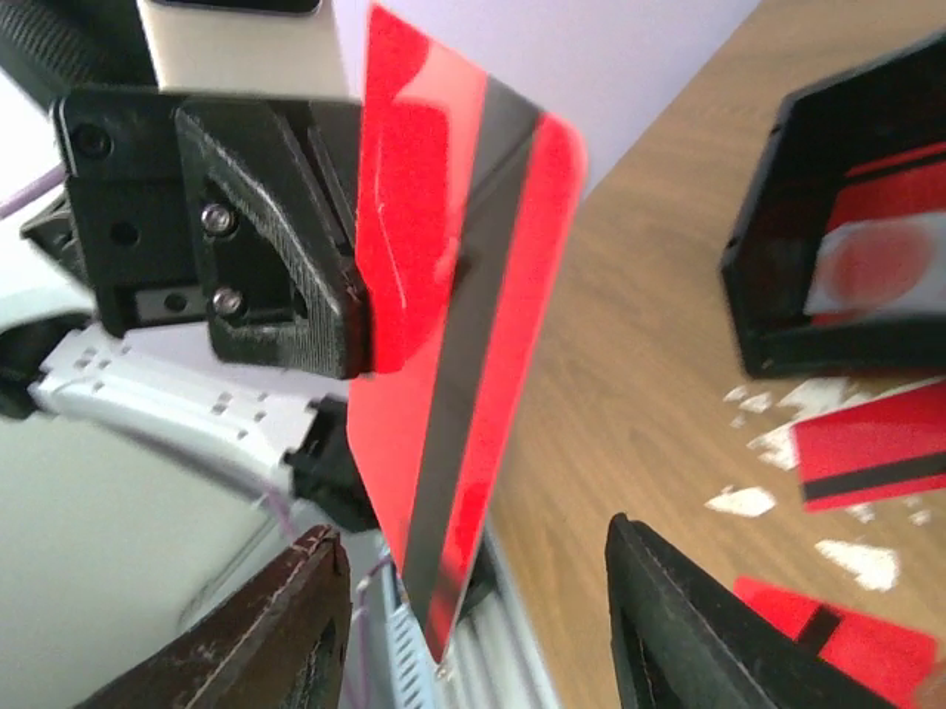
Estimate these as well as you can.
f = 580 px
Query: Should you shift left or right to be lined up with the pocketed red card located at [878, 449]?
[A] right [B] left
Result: A
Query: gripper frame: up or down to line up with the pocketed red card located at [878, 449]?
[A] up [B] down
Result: B
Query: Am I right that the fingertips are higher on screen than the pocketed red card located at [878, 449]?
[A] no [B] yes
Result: A
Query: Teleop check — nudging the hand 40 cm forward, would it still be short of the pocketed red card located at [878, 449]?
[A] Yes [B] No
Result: B
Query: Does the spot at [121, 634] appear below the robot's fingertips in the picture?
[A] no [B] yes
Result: B
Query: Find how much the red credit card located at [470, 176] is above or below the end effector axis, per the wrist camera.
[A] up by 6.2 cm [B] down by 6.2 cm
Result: A
